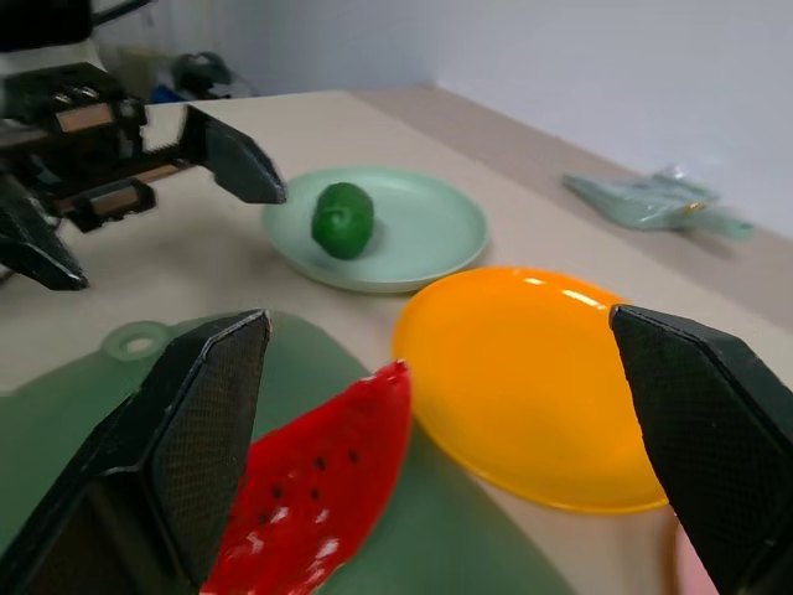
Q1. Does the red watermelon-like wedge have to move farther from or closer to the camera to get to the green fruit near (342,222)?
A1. Farther.

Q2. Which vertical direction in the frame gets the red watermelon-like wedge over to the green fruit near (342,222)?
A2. Up.

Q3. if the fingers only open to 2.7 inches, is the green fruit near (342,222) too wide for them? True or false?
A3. False.

